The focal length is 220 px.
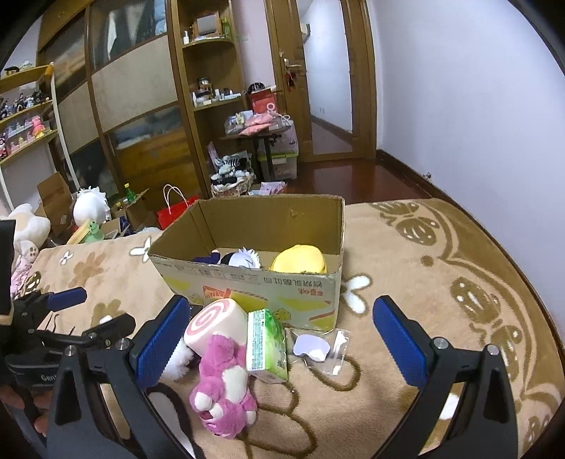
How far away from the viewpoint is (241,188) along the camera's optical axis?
1298 millimetres

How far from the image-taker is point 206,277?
0.235m

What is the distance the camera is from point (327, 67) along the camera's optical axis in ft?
4.855

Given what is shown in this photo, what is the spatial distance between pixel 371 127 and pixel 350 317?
205.3cm

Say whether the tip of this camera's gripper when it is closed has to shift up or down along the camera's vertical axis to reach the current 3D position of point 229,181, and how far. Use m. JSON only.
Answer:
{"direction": "up", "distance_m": 0.358}

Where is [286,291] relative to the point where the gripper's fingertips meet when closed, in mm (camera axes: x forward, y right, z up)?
(84, 3, -21)

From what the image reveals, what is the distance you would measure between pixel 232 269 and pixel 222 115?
56.64 inches

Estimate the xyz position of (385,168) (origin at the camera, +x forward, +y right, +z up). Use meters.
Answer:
(1.804, 0.958, 0.608)

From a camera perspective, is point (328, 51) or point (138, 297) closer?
point (138, 297)

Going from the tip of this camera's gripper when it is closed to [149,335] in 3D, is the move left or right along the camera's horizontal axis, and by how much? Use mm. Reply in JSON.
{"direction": "left", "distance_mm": 53}

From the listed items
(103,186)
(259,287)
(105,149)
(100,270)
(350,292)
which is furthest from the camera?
(103,186)

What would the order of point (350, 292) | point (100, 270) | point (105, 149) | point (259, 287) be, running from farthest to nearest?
point (105, 149) → point (100, 270) → point (350, 292) → point (259, 287)

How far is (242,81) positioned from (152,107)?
62.6 centimetres

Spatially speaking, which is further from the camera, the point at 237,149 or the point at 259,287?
the point at 237,149

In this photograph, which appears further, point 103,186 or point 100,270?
point 103,186

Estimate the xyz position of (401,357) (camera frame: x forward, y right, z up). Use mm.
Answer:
(69, 49, -51)

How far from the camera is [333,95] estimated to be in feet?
5.392

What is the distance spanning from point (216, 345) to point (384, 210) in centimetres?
41.1

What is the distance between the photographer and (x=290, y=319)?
0.816 feet

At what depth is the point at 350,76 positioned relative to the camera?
1493 millimetres

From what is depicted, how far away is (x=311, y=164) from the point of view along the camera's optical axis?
1990 millimetres

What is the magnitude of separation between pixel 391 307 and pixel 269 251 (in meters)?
0.305

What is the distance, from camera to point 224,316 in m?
0.222

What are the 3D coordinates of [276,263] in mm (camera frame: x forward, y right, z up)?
(302, -7, -41)

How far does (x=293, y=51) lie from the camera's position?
134.3 centimetres

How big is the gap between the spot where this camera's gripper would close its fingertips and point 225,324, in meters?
0.127

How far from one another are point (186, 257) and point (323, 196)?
0.772 ft
